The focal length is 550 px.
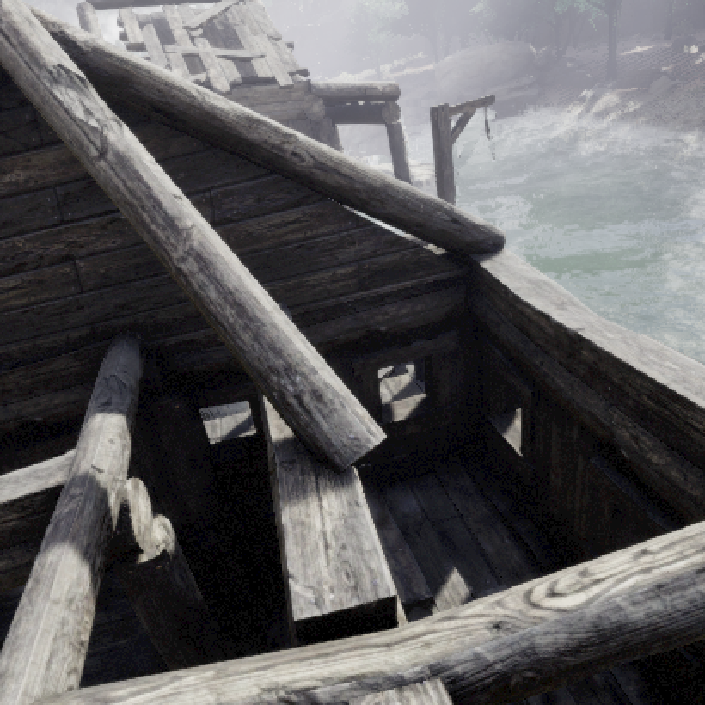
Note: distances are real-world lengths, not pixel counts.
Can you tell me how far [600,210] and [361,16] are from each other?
49604 mm

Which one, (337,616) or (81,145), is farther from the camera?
(81,145)

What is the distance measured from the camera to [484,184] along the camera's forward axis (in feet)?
98.8

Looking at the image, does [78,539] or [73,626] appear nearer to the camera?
[73,626]

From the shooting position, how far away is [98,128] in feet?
12.6

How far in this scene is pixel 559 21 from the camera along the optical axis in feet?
142

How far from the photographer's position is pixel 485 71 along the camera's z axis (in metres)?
44.1

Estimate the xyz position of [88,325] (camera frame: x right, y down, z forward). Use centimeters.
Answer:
(-289, -29, 572)

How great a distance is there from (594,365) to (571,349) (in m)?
0.30

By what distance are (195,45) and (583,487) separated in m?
14.3

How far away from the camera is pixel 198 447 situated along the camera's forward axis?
22.0 ft

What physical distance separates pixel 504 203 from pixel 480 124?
56.0ft

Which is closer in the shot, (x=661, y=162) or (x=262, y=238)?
(x=262, y=238)

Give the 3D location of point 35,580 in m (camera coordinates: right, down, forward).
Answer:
(-1.77, 1.27, 2.79)

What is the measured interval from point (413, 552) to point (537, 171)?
1071 inches

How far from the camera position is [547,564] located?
626 cm

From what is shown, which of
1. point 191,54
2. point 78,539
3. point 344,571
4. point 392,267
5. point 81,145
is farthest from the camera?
point 191,54

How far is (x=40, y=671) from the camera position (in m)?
2.35

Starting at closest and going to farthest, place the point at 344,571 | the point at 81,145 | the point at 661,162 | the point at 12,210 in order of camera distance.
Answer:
the point at 344,571
the point at 81,145
the point at 12,210
the point at 661,162

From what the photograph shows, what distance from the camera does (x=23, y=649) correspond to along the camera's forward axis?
2.41 m

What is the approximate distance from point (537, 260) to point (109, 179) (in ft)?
61.7

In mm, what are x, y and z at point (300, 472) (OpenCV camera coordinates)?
(-342, 761, 3420)

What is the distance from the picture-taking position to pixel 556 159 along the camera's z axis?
100 ft
